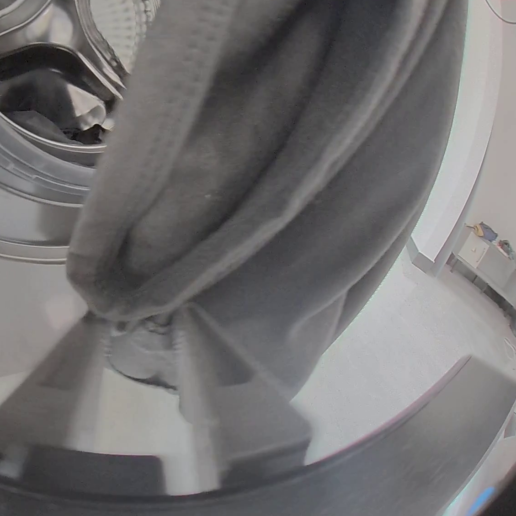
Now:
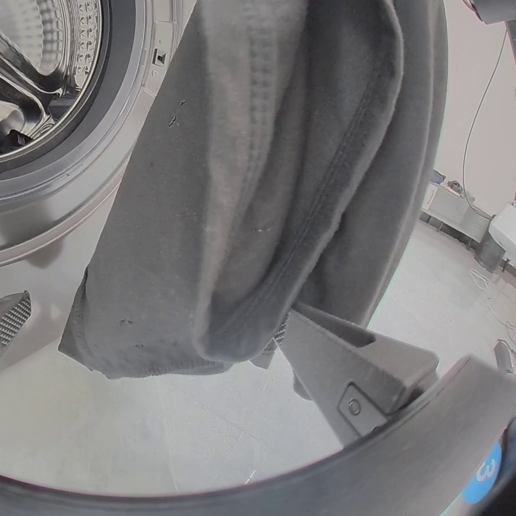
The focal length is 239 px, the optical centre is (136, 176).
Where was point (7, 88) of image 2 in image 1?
[94, 81]
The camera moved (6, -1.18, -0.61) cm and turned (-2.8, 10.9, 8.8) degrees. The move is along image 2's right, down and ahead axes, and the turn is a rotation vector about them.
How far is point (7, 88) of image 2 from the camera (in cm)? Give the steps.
Match in image 1: (94, 81)
Lens distortion: too large to triangulate
Depth by eye: about 42.2 cm
